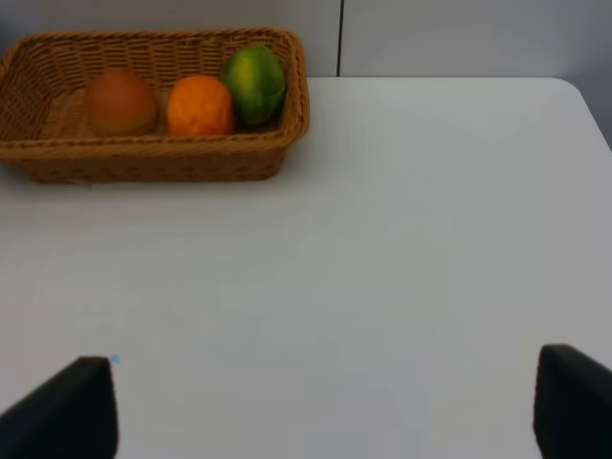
fingertip distance (the tan basket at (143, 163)) (cm) = 42.2
